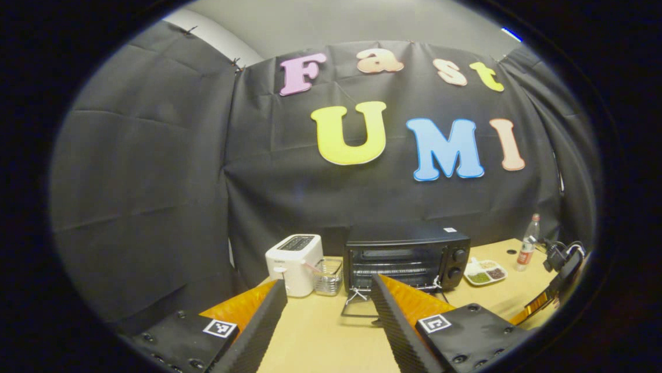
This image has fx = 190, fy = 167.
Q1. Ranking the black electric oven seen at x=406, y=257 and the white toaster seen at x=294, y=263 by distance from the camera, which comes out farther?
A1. black electric oven

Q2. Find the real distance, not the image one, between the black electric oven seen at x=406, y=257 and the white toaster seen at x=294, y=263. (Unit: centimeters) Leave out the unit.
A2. 40.8

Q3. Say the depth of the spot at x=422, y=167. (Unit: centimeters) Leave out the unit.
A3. 76.4

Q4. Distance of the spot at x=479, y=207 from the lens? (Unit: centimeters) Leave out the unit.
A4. 68.1

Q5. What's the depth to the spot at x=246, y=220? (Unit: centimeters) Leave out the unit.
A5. 88.9

